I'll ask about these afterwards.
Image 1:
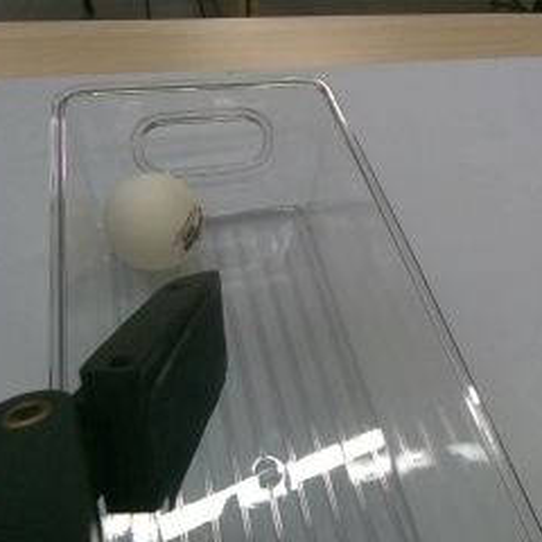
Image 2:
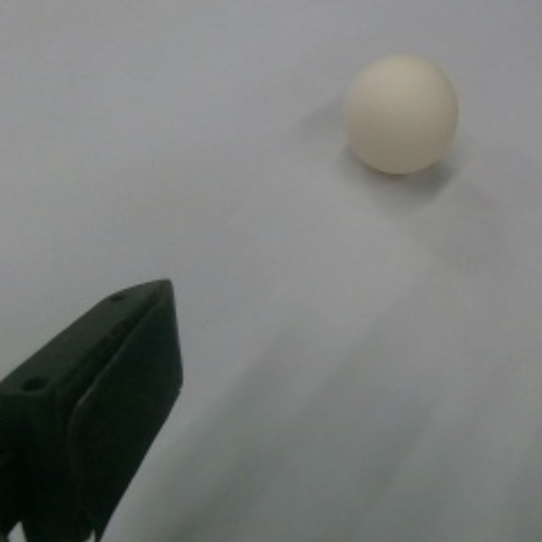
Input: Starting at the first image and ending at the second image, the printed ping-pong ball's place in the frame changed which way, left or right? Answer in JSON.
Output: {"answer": "right"}
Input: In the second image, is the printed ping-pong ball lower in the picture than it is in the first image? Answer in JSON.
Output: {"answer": "no"}
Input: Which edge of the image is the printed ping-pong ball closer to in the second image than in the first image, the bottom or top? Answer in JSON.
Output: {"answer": "top"}
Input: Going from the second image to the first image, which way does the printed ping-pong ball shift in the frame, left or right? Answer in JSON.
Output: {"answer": "left"}
